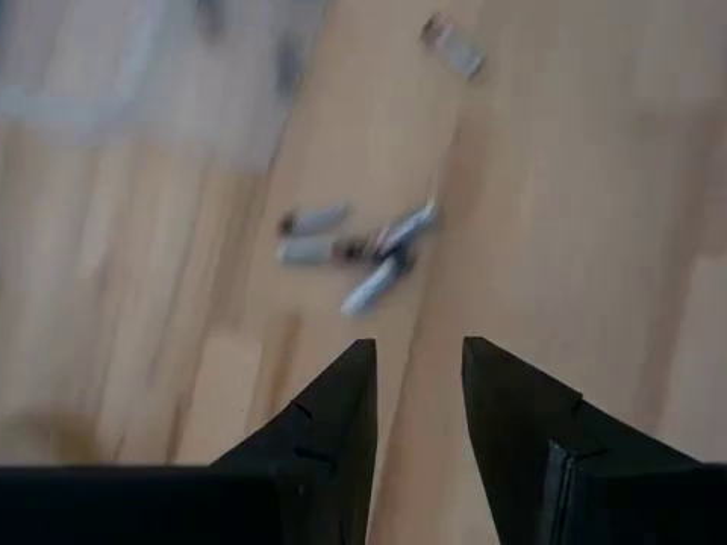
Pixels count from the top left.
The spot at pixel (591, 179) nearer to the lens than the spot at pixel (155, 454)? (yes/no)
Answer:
yes
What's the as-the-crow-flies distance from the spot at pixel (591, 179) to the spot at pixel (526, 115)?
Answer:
about 5.3cm
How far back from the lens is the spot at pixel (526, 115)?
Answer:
about 28.6cm
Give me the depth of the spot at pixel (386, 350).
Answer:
about 29.6cm
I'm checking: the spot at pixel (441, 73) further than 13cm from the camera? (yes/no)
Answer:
yes
